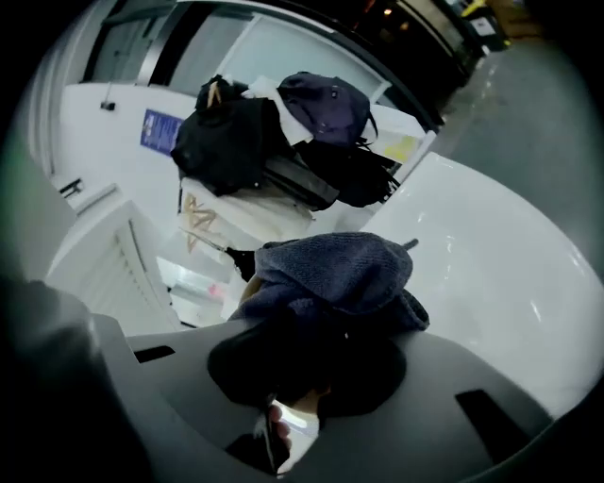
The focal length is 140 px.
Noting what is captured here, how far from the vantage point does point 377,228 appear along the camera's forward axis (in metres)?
0.278

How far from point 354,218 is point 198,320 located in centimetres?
200.2

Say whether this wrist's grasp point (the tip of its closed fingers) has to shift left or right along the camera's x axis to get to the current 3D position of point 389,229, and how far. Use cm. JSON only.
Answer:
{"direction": "right", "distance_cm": 16.3}

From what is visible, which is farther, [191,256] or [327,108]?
[191,256]

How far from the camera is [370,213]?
3.567 ft

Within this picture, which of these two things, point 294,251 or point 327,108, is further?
point 327,108

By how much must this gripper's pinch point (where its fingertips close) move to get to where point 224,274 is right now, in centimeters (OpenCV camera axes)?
(-68.4, 22.9, 94.3)

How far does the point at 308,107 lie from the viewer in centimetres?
42.8

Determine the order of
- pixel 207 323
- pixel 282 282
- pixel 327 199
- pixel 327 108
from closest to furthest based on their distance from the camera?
pixel 282 282 < pixel 327 108 < pixel 327 199 < pixel 207 323

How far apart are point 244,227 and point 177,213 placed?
605 mm

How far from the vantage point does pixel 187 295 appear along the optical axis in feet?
3.541

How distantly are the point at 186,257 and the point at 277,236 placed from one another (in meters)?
0.881

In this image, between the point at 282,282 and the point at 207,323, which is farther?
the point at 207,323

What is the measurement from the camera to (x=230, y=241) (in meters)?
1.019

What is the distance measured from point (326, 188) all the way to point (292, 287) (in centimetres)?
55.8

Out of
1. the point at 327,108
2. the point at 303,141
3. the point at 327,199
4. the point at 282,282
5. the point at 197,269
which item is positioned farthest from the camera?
the point at 197,269

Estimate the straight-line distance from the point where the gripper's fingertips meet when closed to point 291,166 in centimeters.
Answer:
55.5

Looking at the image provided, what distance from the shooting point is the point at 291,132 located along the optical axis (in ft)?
1.590

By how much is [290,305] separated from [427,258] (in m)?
0.220

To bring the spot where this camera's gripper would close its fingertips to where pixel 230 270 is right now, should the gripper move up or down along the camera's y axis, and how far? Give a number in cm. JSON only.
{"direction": "down", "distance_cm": 20.2}

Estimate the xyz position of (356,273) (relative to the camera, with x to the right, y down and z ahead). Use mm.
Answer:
(31, 22, 90)

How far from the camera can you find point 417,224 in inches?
8.29

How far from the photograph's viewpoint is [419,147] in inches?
18.25

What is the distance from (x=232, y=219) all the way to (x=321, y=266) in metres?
0.647

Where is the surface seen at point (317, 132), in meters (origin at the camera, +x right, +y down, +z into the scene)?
(0.033, -0.405, 0.464)

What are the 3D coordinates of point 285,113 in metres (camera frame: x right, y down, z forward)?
(-0.089, -0.486, 0.439)

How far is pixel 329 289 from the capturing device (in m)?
0.095
